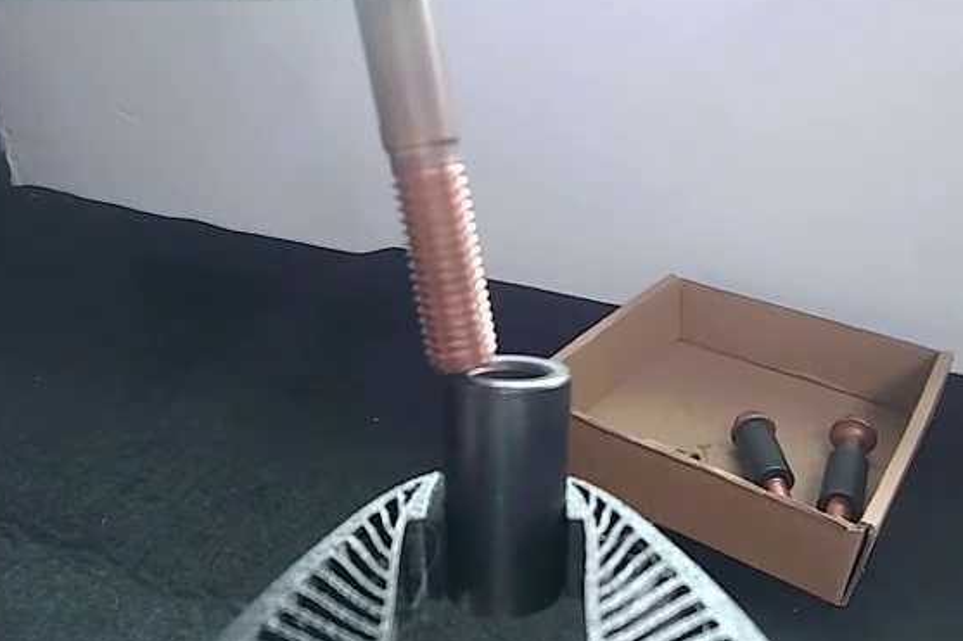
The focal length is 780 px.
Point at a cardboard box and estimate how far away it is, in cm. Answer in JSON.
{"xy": [690, 356], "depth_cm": 45.0}
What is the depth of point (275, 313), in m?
0.49
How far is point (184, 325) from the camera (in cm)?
47.9
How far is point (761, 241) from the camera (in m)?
0.45
